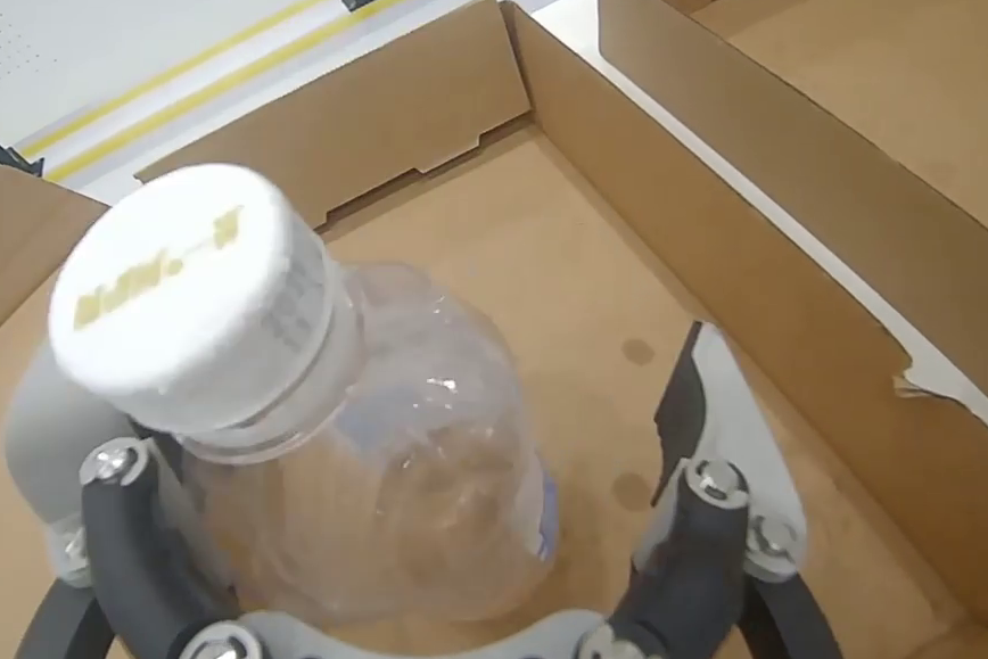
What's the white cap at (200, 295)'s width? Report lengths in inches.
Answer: about 1.1 inches
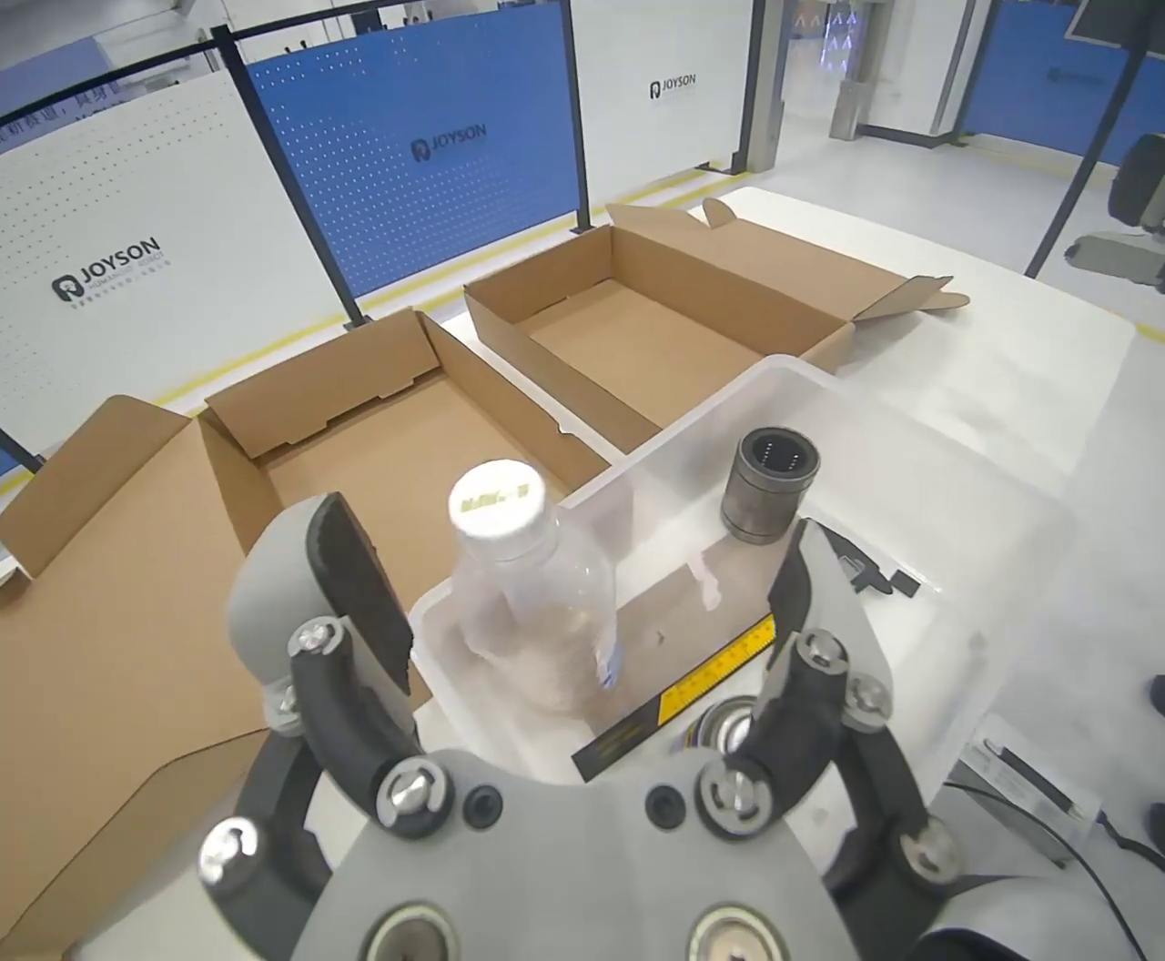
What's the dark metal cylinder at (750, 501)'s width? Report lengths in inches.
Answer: about 1.8 inches
